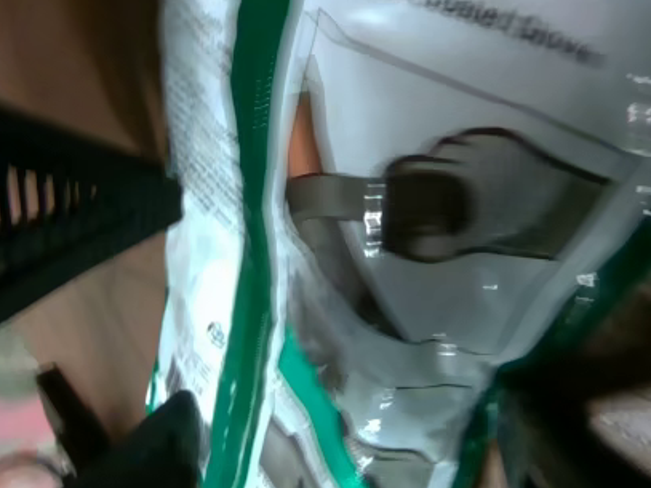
**Up or down relative to the camera picture to get the arm pointing at the package at (445, 109)?**
Up.

**how far left or right do the fingers have to go to be in line with the package at (445, 109)
In cm, please.**
Right by 1.8 cm.

